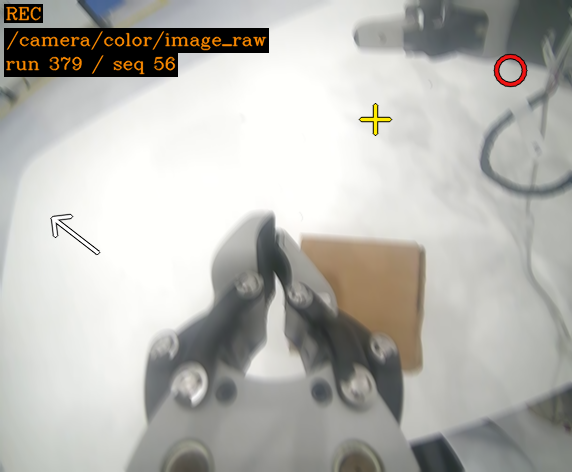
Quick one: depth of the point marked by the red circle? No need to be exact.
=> 264mm
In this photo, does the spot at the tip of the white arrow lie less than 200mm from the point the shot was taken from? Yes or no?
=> no
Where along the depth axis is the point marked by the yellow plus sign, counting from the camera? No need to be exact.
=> 283mm
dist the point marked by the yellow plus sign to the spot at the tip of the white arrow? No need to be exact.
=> 553mm
